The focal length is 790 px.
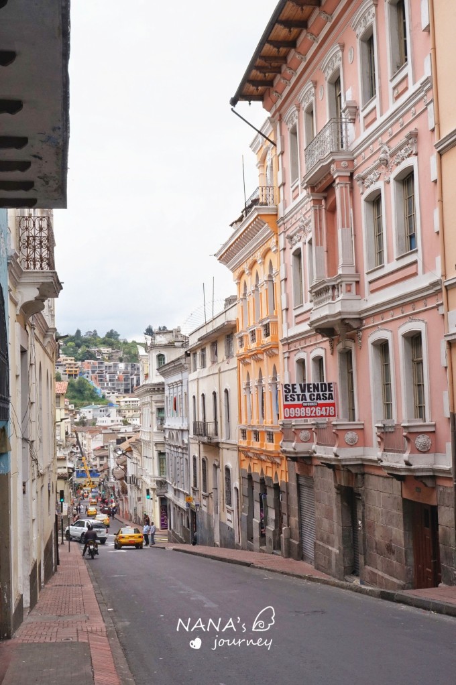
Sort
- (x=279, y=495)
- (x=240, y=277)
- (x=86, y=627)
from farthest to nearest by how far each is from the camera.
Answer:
(x=240, y=277) > (x=279, y=495) > (x=86, y=627)

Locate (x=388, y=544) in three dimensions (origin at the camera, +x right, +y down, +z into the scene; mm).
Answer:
(3449, 4341, 16875)

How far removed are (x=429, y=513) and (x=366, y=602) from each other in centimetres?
214

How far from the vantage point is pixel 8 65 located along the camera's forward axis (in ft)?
16.7

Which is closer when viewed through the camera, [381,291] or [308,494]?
[381,291]

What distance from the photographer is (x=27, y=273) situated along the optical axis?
50.3 ft

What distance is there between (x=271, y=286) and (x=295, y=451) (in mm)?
7068

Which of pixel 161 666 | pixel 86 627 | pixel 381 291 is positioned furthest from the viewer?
pixel 381 291

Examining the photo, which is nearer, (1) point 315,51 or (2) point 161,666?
(2) point 161,666

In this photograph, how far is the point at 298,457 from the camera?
23.0m

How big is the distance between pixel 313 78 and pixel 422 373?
998 cm

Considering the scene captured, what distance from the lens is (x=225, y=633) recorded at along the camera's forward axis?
1254 cm

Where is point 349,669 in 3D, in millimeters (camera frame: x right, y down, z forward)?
(1476, 3987, 9586)

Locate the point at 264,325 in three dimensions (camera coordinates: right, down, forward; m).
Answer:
(1.29, -0.60, 27.67)

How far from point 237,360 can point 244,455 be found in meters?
3.91

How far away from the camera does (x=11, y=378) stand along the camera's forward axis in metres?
13.7

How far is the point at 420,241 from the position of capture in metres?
15.4

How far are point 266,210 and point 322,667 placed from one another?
708 inches

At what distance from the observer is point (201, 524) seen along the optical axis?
42250 millimetres

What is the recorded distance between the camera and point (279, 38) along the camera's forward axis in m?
22.1

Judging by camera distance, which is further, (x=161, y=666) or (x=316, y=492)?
(x=316, y=492)

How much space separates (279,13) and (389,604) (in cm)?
1485

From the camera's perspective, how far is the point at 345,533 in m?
20.0
